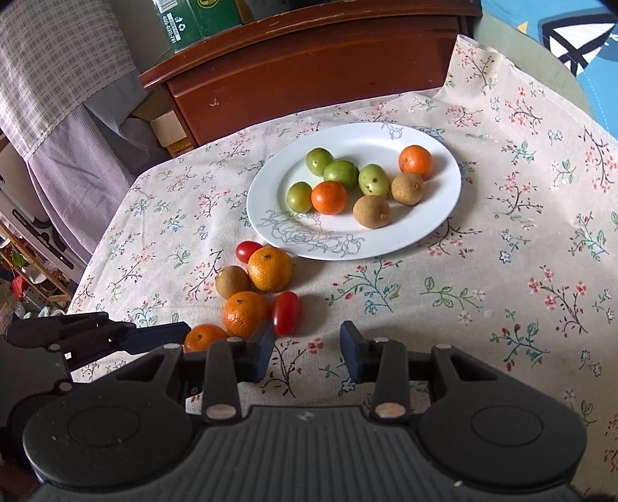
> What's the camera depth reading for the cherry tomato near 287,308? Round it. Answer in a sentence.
From where the picture was taken, the cherry tomato near 287,308 is about 19 cm away.
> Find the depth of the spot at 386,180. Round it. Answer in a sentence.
The z-distance from the camera to the spot at 386,180 is 22 cm.
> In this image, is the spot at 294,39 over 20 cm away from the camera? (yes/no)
yes
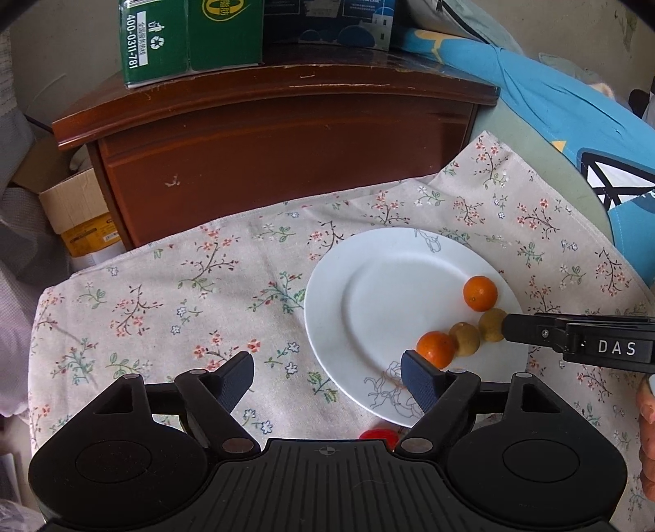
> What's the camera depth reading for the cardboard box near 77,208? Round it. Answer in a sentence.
From where the picture was taken, the cardboard box near 77,208 is about 31 cm away.
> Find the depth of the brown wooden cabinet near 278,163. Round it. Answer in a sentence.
The z-distance from the camera to the brown wooden cabinet near 278,163 is 29 cm.
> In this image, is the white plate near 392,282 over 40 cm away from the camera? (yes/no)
no
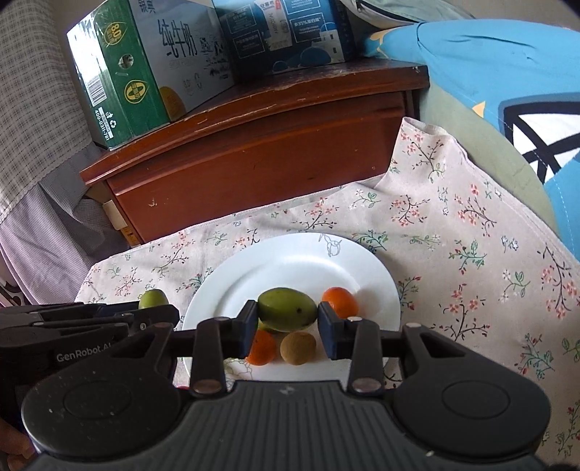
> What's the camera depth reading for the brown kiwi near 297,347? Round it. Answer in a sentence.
From where the picture was taken, the brown kiwi near 297,347 is about 19 cm away.
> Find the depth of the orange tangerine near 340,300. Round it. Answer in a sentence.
The z-distance from the camera to the orange tangerine near 340,300 is 21 cm.
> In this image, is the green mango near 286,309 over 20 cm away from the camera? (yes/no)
no
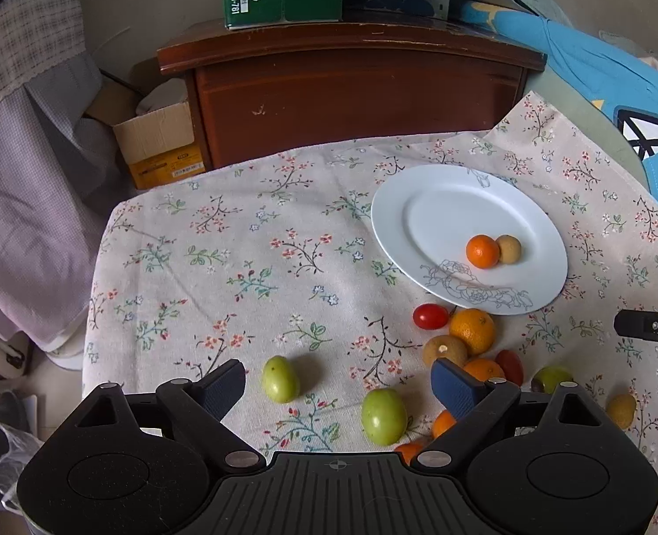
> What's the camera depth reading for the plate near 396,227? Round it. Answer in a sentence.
From where the picture was taken, the plate near 396,227 is about 29 cm away.
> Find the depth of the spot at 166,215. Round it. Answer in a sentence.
The z-distance from the camera to the spot at 166,215 is 32 cm.
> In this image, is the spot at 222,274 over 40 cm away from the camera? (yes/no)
no
